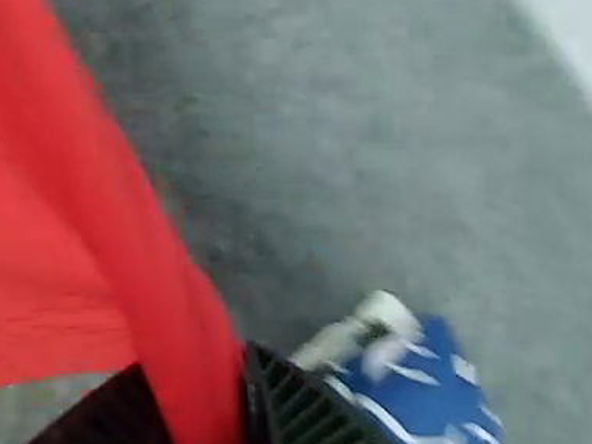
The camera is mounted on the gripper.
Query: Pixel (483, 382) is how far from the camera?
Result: About 418 millimetres
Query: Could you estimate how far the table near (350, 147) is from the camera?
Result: About 382 millimetres
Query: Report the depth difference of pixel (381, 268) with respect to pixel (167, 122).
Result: About 58 millimetres
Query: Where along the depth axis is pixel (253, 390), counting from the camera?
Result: About 121 millimetres
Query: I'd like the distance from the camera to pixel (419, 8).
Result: About 420 millimetres
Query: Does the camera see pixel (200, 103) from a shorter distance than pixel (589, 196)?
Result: Yes
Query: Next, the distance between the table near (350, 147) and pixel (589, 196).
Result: About 198 millimetres
